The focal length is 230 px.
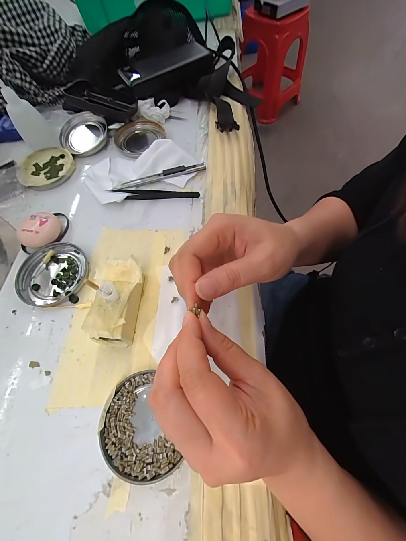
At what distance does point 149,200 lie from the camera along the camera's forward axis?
318 millimetres

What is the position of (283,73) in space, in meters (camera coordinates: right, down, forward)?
(0.507, -1.240, 1.478)

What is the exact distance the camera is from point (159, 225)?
29.9 centimetres

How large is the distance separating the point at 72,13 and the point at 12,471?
88.3cm

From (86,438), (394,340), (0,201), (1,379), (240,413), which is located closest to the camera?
(240,413)

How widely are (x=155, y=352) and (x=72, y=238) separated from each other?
0.184m

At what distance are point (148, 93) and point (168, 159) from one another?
0.496 feet

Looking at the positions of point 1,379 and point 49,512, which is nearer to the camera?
point 49,512

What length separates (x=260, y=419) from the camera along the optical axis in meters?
0.125

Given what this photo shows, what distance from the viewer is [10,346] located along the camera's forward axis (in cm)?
24.3

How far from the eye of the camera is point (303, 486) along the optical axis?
15.3 cm

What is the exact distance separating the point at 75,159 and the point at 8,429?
0.351 metres

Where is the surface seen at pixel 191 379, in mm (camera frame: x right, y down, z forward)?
(-6, 56, 122)

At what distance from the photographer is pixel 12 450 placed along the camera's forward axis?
203 mm

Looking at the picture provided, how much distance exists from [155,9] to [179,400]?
57.9cm

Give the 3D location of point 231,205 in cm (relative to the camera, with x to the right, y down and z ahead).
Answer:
(3.7, -8.4, 30.4)

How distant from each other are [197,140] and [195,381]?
35.9 centimetres

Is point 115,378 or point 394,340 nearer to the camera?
point 394,340

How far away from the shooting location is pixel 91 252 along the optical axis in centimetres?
28.7

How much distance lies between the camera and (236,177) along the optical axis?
317 mm

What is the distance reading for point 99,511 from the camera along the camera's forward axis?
0.183m

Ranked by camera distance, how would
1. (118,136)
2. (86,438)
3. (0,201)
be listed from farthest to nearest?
1. (118,136)
2. (0,201)
3. (86,438)
